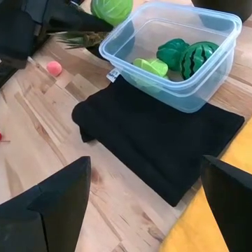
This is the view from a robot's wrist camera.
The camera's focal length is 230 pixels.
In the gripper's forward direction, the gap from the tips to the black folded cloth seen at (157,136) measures 0.200m.
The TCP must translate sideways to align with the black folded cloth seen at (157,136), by 0.032m to the right.
